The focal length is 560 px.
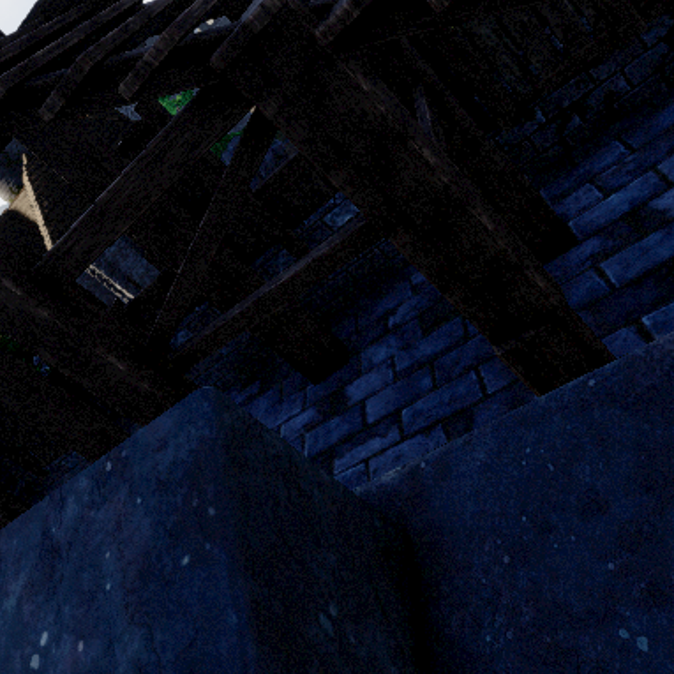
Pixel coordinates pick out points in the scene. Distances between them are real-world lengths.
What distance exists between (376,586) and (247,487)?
21.8 inches

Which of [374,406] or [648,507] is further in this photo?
[374,406]

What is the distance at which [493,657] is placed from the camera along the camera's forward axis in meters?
1.77

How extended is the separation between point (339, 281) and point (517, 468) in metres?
3.57

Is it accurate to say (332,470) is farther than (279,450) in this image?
Yes

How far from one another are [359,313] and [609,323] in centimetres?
234

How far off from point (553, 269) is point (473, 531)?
256 cm

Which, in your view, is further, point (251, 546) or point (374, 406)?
point (374, 406)

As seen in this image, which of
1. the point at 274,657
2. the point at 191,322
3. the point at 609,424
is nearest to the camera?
the point at 274,657

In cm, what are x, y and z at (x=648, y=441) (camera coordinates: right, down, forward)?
(87, 29, 184)

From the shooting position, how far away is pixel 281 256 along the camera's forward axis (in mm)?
5252

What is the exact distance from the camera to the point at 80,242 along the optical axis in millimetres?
2683

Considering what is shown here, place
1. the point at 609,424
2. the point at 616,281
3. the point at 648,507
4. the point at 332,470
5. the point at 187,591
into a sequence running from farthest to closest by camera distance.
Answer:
the point at 332,470 → the point at 616,281 → the point at 609,424 → the point at 648,507 → the point at 187,591

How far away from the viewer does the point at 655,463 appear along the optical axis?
5.90 ft

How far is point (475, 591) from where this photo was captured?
1915mm

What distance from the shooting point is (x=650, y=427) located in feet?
6.12

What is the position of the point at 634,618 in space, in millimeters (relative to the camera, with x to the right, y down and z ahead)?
(706, 676, 1615)

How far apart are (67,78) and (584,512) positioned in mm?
2274

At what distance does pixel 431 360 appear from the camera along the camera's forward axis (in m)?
4.41

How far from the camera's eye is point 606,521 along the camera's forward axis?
1791mm

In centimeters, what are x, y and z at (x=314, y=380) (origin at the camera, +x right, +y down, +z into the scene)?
(-24, 36, 515)

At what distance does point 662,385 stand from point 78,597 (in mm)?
1913

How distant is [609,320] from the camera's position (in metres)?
3.58
